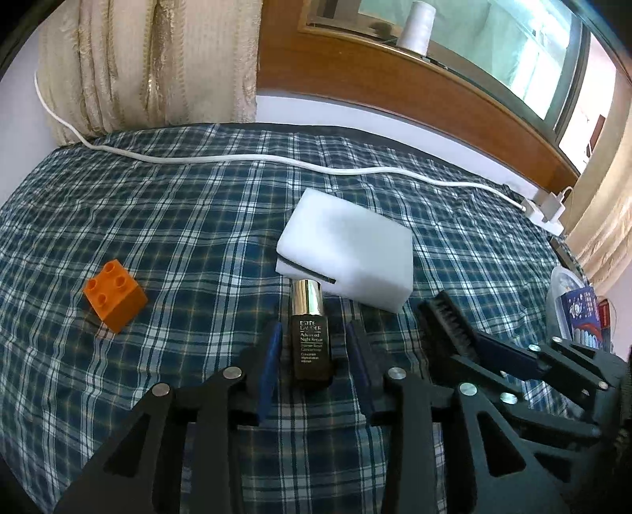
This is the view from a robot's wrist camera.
the orange toy brick at pixel (115, 295) depth from viewpoint = 10 cm.
the gold cap at pixel (307, 298) depth from viewpoint = 13 cm.
the white rectangular foam sponge block at pixel (352, 253) depth from viewpoint = 13 cm.
the blue plaid bed cover at pixel (190, 222) depth from viewpoint = 17 cm.
the spot at pixel (326, 67) depth from viewpoint = 27 cm.
the spot at pixel (284, 247) depth from viewpoint = 13 cm.
distance from camera to the spot at pixel (467, 169) = 40 cm.
depth at the spot at pixel (132, 273) = 13 cm.
